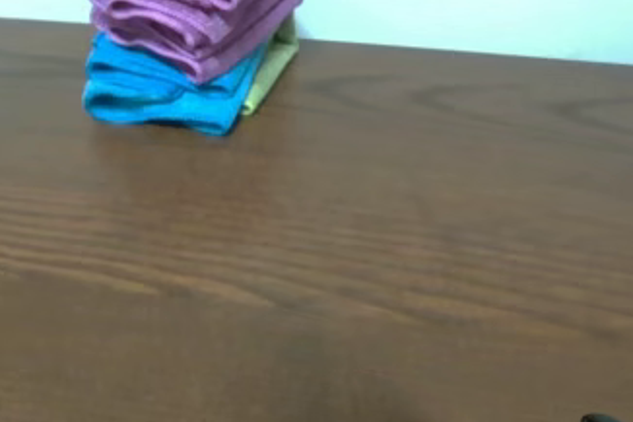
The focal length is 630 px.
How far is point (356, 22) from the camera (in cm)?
61.5
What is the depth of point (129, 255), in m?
0.358
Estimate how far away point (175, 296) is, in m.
0.334
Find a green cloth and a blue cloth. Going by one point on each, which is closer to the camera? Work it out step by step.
Green cloth: pixel (282, 53), depth ~ 54.9 cm
Blue cloth: pixel (140, 92), depth ~ 45.2 cm
Comparison: 45.2 < 54.9
Closer: blue cloth
